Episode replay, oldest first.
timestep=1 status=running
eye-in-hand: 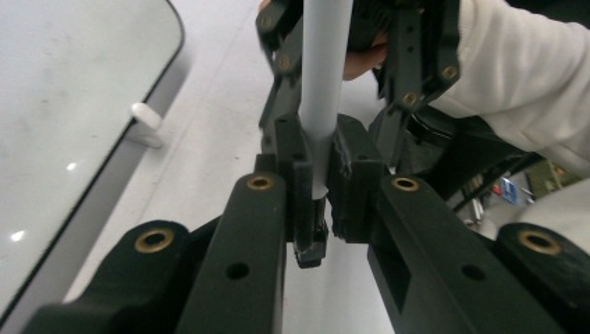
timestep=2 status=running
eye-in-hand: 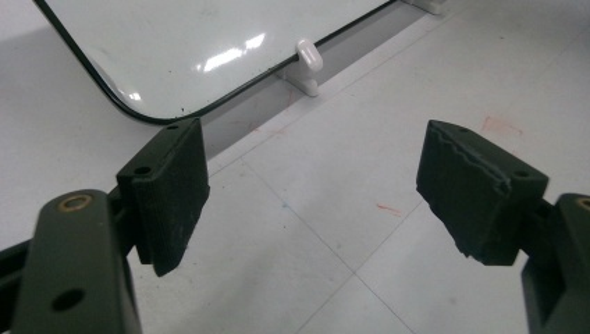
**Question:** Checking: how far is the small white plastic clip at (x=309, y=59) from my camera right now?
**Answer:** Looks like 19.2 cm.

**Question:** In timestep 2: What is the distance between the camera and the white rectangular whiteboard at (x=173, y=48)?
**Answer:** It's about 15.8 cm away.

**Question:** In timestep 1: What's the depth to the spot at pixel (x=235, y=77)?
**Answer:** Approximately 30.9 cm.

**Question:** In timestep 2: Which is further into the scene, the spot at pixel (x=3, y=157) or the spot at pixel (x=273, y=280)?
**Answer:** That would be the spot at pixel (x=3, y=157).

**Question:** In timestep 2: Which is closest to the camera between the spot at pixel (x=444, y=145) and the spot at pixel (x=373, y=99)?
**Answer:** The spot at pixel (x=444, y=145) is nearer the lens.

